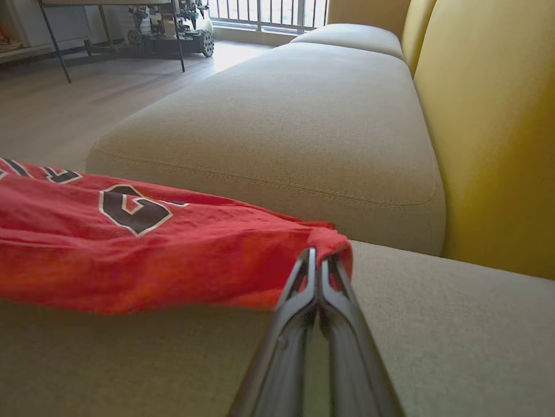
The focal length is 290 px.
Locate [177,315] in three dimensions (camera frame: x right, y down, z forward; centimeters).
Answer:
(-5.3, 5.8, 15.7)

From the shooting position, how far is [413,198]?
0.355 m

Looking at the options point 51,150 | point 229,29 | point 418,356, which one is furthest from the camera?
point 229,29

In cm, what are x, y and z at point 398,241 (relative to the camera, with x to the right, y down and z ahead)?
(15.5, 4.2, 34.8)

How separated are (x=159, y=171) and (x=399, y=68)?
857 mm

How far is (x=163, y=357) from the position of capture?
0.445ft

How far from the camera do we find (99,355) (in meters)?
0.137

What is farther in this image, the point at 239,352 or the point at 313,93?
the point at 313,93

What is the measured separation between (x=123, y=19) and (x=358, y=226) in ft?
10.355

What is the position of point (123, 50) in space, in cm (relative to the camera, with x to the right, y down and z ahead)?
(-121.7, -125.6, 250.0)

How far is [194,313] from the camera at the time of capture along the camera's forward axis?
163 mm

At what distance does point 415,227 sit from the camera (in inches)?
13.76

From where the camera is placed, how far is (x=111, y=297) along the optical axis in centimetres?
16.1

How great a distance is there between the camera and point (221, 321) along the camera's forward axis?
15.3cm

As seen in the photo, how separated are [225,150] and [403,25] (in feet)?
7.529

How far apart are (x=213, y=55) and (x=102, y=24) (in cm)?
87.6

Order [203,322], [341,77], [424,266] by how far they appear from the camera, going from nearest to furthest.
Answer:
1. [203,322]
2. [424,266]
3. [341,77]

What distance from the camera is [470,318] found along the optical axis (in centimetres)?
15.2

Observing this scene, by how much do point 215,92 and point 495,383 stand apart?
0.584m

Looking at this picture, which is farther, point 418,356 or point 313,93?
point 313,93

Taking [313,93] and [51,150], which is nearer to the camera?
[313,93]

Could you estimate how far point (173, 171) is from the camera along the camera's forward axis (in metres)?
0.404

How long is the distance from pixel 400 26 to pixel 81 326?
2.565 m
